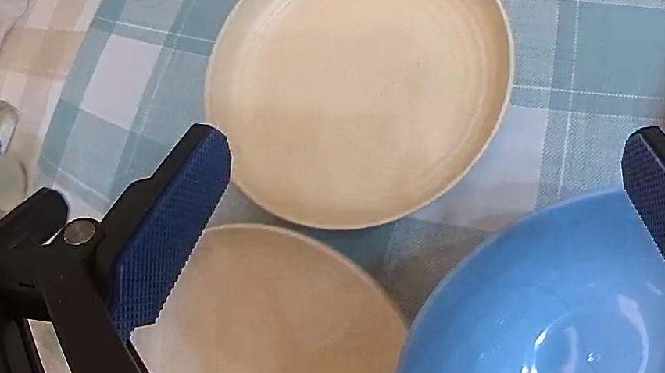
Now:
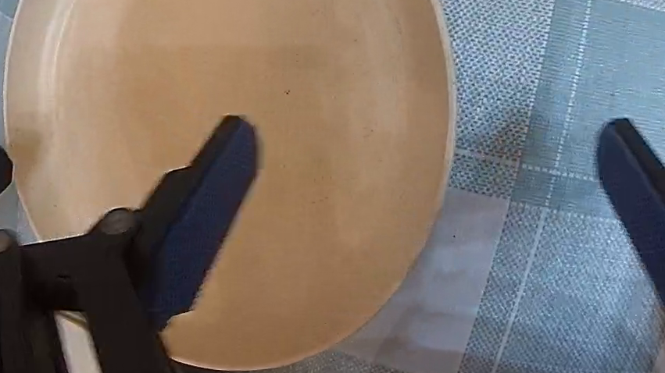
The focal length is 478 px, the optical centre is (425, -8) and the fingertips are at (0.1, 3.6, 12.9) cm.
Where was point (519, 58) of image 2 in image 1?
[542, 35]
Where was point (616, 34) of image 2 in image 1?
[595, 19]
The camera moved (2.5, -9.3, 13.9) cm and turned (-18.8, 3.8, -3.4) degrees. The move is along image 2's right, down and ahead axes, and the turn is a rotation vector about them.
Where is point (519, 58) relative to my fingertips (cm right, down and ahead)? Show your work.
In image 1: (542, 35)
Lens distortion: small
Without the rotation = (542, 35) rotated by (18.8, -3.8, 3.4) degrees = (513, -118)
Disparity in y = -118 - 58 = -176 px
Pixels from centre = -118 - (-8) = -110 px
Depth = (focal length * move down - pixels from centre * move ahead) / disparity = (478 * (-9.3) - (-110) * 13.9) / (-176) = (-4445.4 - (-1529)) / (-176) = -2916.4 / (-176) = 16.6 cm
Right of the camera = (x - centre x) * depth / focal length = (519 - 425) * 16.6 / 478 = 3.3 cm
Down from the camera = (y - centre y) * depth / focal length = (58 - (-8)) * 16.6 / 478 = 2.3 cm
From the fingertips = (right, down, depth) - fingertips = (3.3, 2.3, 16.6) - (0.1, 3.6, 12.9) = (3.2, -1.3, 3.7) cm
Between the fingers? no
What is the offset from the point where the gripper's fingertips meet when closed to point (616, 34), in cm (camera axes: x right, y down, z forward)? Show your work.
In image 1: (595, 19)
Lens distortion: small
Without the rotation = (595, 19) rotated by (18.8, -3.8, 3.4) degrees = (568, -131)
Disparity in y = -131 - 34 = -165 px
Pixels from centre = -131 - (-8) = -123 px
Depth = (focal length * move down - pixels from centre * move ahead) / disparity = (478 * (-9.3) - (-123) * 13.9) / (-165) = (-4445.4 - (-1709.7)) / (-165) = -2735.7 / (-165) = 16.6 cm
Right of the camera: about 7.0 cm
Down from the camera: about 1.6 cm
From the fingertips = (right, down, depth) - fingertips = (7.0, 1.6, 16.6) - (0.1, 3.6, 12.9) = (6.9, -2.0, 3.7) cm
Between the fingers? no
